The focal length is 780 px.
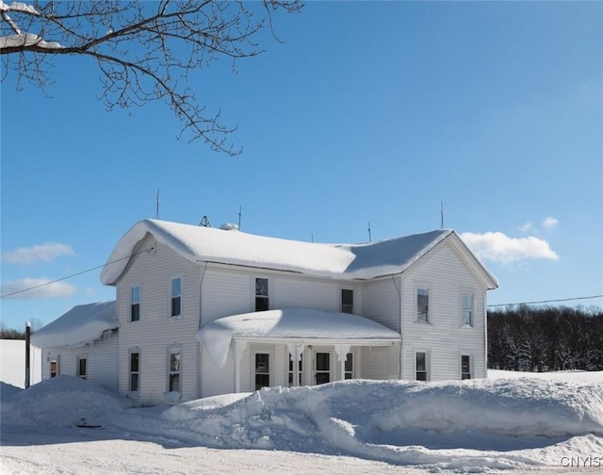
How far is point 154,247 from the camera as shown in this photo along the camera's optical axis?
2833 cm

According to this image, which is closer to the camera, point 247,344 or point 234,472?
point 234,472

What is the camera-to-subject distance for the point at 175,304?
88.6 ft

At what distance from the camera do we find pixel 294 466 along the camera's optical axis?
14.1m

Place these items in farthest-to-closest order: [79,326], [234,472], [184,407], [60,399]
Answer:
[79,326]
[60,399]
[184,407]
[234,472]

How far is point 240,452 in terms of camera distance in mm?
16219

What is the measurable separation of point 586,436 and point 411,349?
13871 mm

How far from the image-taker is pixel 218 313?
2588 centimetres

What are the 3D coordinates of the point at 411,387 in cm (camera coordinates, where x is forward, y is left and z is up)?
(1839, -260, -356)

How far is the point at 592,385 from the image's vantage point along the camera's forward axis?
16.9 metres

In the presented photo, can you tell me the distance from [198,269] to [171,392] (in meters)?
4.29

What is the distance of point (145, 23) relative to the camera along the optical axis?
10062 mm

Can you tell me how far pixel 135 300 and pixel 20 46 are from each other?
67.6 ft

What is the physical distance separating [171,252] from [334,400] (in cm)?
1072

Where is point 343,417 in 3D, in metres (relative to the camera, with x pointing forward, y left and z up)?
(17.52, -0.95, -4.07)

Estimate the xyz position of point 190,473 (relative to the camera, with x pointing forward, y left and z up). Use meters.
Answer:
(12.90, 1.84, -3.92)

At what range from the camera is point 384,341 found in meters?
27.8

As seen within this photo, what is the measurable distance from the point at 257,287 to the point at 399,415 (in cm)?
1123

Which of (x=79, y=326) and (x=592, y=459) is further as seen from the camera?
(x=79, y=326)

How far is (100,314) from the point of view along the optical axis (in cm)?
3183

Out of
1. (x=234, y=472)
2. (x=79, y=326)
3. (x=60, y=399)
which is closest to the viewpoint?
(x=234, y=472)

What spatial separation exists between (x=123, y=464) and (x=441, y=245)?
18.7 metres

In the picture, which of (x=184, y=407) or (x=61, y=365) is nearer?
(x=184, y=407)
